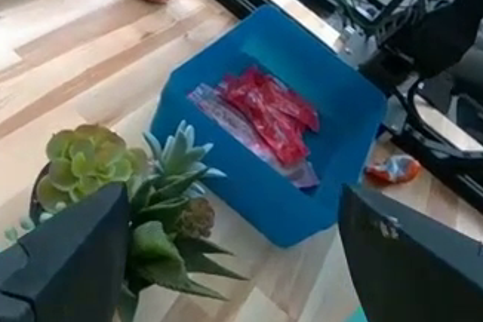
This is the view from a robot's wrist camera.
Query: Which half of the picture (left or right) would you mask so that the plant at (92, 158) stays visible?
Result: Right
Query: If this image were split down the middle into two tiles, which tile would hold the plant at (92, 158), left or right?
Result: Left
